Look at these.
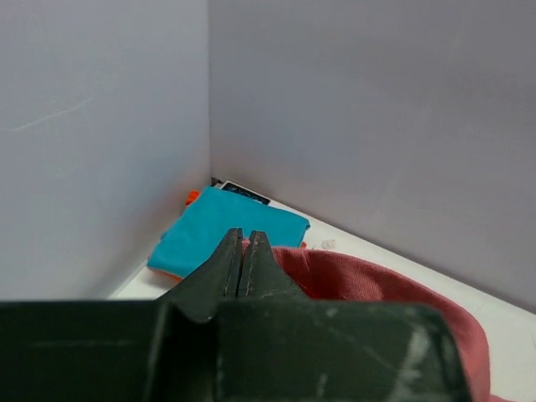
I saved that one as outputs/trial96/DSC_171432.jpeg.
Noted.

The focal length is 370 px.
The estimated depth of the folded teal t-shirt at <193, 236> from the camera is 25.2 inches.
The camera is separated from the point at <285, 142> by 27.9 inches.
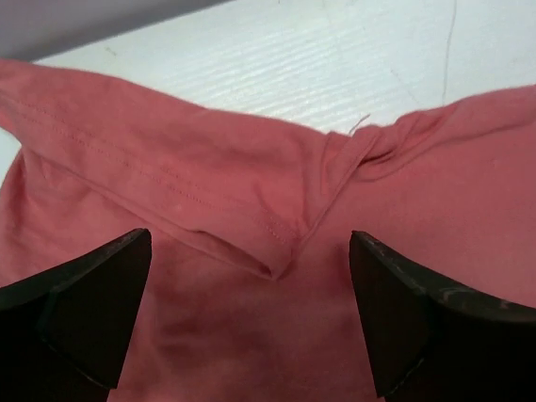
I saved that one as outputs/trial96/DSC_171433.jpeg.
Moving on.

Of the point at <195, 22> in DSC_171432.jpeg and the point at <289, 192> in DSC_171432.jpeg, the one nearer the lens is the point at <195, 22> in DSC_171432.jpeg.
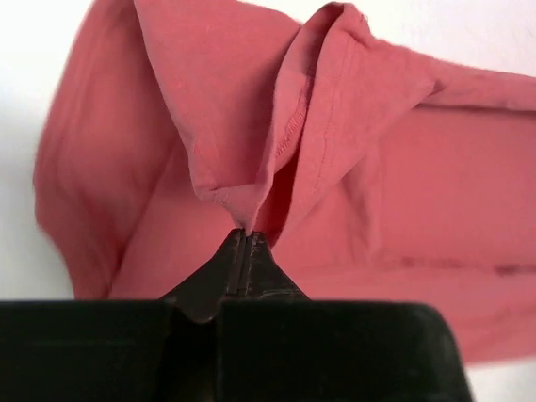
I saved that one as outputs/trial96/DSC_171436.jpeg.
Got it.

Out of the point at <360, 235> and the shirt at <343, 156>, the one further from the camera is the point at <360, 235>.
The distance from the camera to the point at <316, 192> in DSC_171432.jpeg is 29.5 inches.
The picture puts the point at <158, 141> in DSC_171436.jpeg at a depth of 9.8 inches.
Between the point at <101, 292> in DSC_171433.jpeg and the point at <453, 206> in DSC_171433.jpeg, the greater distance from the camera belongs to the point at <453, 206> in DSC_171433.jpeg.
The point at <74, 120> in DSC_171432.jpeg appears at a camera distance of 17.5 inches.
